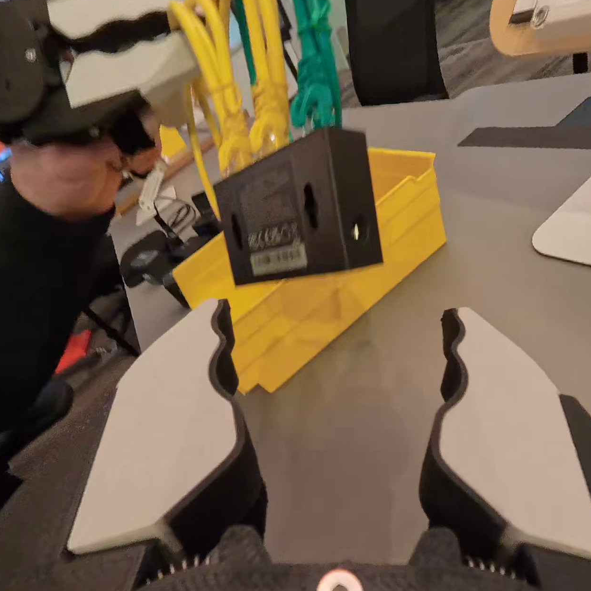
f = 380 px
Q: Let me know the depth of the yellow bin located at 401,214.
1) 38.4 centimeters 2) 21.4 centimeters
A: 1) 38.4 centimeters
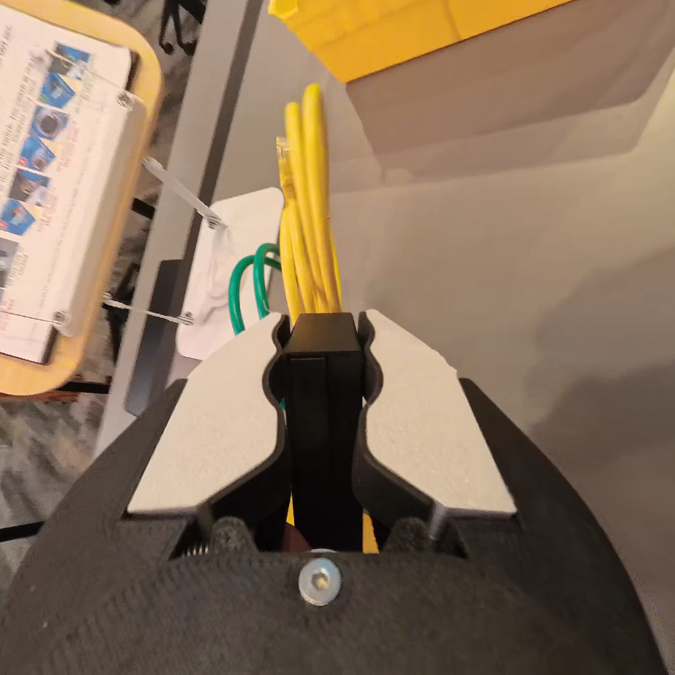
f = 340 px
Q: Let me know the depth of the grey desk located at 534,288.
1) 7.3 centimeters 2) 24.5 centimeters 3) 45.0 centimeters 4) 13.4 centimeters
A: 2) 24.5 centimeters
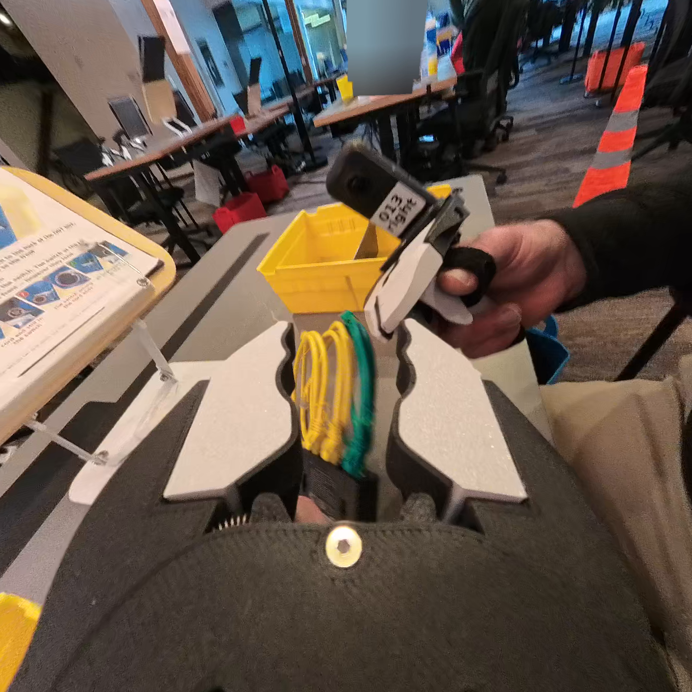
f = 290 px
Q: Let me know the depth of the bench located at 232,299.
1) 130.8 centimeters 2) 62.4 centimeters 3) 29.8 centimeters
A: 2) 62.4 centimeters
